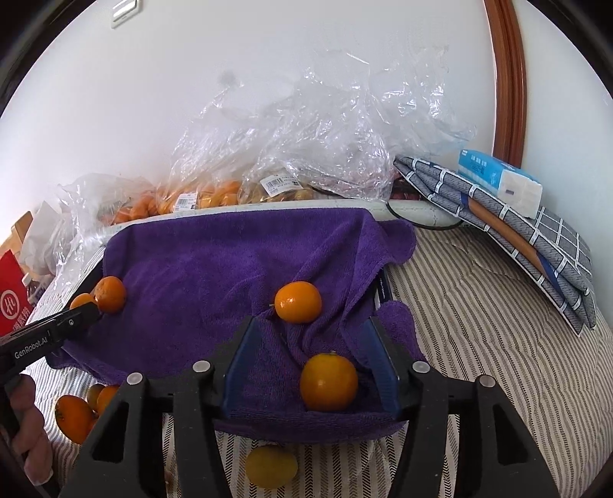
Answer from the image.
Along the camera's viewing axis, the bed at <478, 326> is 156 mm out.
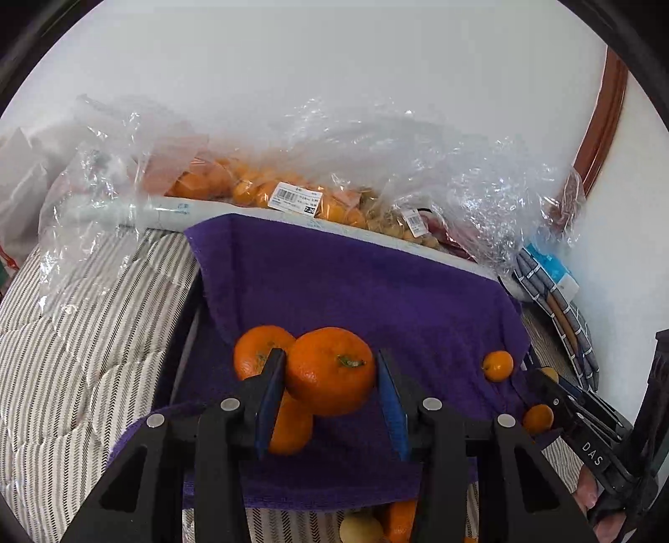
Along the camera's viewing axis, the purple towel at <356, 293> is 231 mm out.
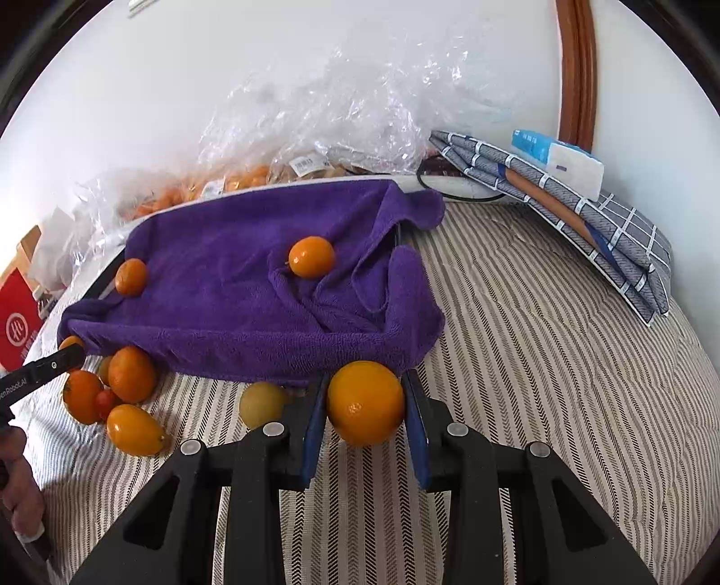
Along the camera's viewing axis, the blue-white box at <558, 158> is 230 mm out.
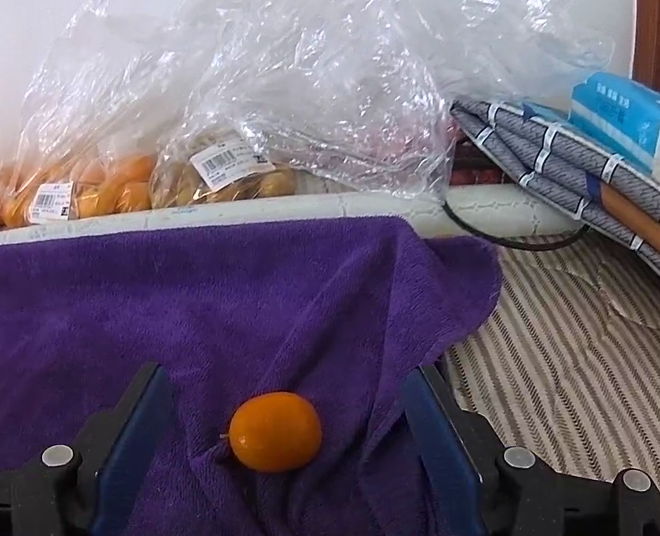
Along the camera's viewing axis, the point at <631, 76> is 401 mm out.
